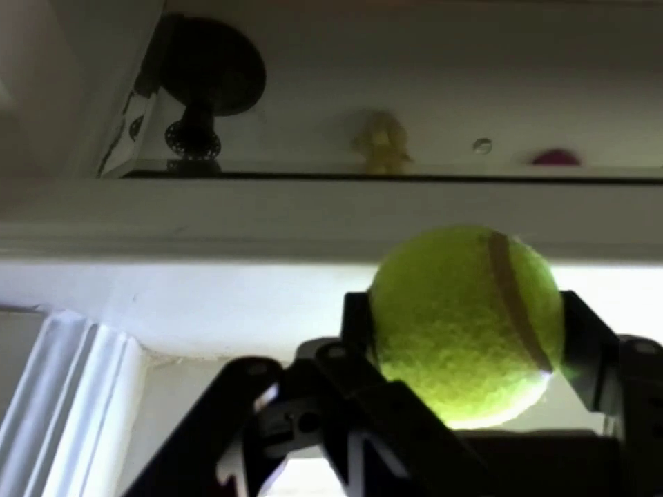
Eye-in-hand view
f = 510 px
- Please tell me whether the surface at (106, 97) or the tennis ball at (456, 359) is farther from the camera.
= surface at (106, 97)
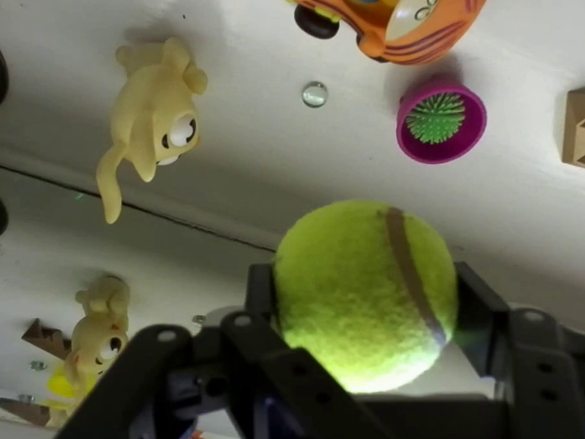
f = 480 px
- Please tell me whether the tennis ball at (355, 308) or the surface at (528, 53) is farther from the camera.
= surface at (528, 53)
